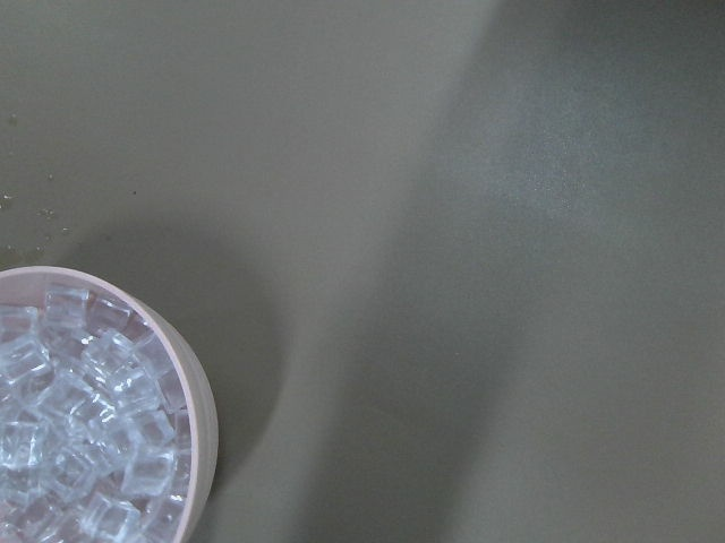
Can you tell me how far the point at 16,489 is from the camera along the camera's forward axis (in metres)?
0.310

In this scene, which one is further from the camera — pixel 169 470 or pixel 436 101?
pixel 436 101

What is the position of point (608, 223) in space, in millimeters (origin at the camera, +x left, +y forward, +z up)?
(-157, 335, 30)

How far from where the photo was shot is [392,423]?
33.8cm

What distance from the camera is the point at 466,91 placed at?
0.365 meters

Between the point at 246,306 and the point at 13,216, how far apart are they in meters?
0.210

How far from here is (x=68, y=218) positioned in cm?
40.3

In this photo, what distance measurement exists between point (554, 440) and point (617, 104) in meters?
0.222

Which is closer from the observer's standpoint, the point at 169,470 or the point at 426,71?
the point at 169,470

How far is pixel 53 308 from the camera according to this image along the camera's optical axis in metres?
0.320

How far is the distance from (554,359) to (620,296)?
5.7 centimetres

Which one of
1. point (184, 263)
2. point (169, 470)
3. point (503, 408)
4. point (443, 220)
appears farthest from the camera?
point (184, 263)

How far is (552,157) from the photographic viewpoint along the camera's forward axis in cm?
34.8

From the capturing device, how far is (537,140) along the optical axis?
352 millimetres

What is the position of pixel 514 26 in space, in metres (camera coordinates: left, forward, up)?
(-0.106, 0.367, 0.171)

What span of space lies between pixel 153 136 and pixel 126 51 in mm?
80

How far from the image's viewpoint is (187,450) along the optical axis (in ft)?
0.996

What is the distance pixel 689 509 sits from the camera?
0.302 metres

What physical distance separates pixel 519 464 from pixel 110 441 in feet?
0.806

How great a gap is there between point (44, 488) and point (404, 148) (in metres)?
0.311

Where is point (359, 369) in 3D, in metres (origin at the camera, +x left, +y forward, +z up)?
(0.003, 0.347, -0.066)

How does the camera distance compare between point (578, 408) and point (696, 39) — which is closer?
point (578, 408)

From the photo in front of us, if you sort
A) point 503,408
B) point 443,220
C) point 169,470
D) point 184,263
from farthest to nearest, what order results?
point 184,263 → point 443,220 → point 503,408 → point 169,470
